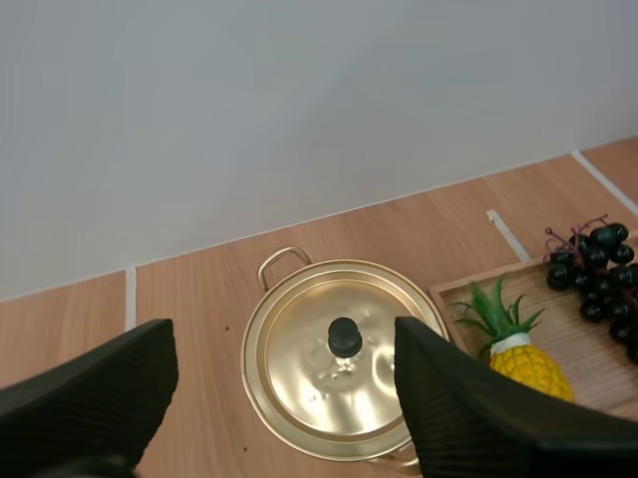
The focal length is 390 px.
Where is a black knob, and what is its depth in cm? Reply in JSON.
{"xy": [344, 336], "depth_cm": 29.7}
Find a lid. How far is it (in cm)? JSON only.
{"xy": [317, 351], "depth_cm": 31.6}
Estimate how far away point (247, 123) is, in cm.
36.9
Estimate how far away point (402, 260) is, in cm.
45.3
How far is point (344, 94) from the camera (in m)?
0.37
